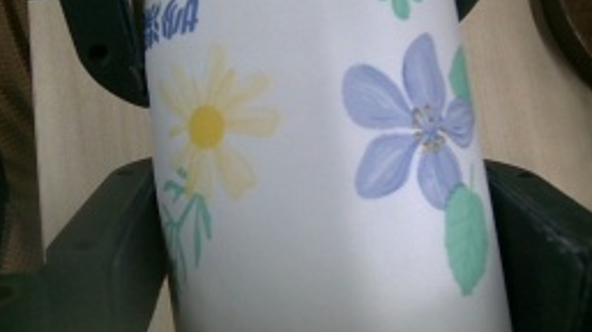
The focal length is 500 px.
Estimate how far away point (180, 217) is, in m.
0.063
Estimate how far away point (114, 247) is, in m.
0.063
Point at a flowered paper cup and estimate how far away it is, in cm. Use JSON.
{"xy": [344, 328], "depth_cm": 5.5}
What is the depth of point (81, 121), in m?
0.167
